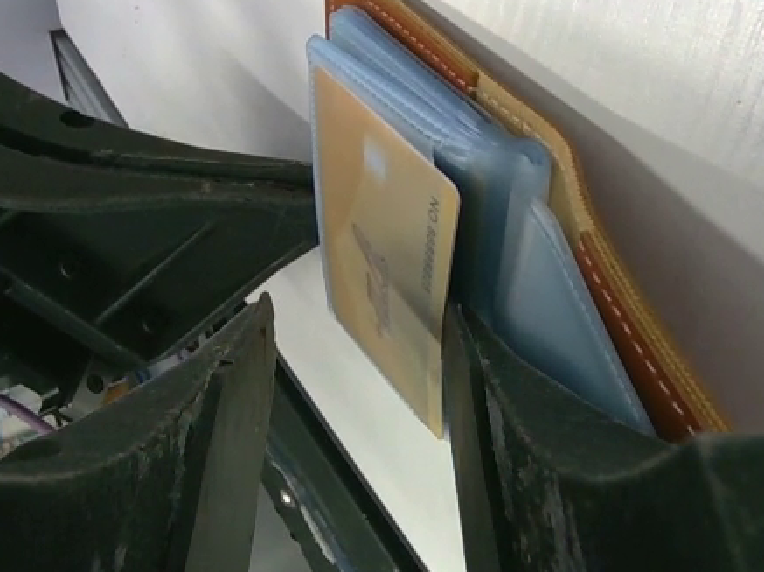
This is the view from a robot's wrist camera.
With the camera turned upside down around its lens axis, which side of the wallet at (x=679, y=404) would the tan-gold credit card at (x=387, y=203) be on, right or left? right
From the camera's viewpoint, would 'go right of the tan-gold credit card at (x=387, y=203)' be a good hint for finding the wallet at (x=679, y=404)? yes
